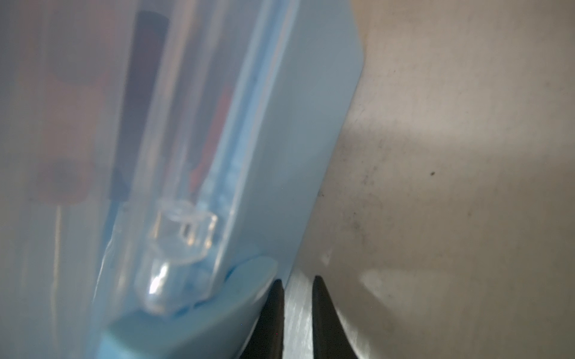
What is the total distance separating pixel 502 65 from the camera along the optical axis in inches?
2.91

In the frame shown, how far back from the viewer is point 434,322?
79 mm

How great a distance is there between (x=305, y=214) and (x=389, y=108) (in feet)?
0.201

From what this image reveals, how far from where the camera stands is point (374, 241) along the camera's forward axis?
3.61 inches

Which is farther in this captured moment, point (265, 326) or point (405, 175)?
point (405, 175)

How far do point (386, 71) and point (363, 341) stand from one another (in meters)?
0.116

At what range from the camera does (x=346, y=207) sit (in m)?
0.099

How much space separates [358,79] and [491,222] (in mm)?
76

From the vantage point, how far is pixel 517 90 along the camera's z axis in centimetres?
7.2

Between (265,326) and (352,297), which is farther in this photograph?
(352,297)

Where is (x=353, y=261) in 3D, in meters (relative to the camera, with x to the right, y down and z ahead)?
(0.030, 0.037, 0.096)

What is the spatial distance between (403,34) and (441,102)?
3.4 centimetres

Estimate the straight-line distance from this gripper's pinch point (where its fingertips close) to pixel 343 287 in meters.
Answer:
0.026

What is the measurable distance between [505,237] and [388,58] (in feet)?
0.264

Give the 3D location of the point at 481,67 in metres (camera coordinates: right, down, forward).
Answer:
(0.073, -0.039, 0.077)

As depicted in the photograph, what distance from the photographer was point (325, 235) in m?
0.103

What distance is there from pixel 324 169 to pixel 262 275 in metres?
0.055

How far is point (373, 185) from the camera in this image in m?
0.094

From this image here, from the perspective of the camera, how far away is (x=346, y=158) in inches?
3.96

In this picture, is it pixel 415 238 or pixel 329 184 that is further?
pixel 329 184

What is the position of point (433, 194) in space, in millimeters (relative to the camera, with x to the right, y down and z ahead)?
(58, 6, 82)

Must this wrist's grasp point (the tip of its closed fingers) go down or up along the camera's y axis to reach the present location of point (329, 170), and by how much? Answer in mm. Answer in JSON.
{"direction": "up", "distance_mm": 54}

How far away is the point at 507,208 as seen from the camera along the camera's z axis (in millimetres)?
71

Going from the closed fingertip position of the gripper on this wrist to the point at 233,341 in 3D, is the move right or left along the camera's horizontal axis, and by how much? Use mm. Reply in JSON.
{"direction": "left", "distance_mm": 18}

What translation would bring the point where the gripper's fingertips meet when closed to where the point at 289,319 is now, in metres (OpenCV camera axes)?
(-0.001, 0.022, 0.015)
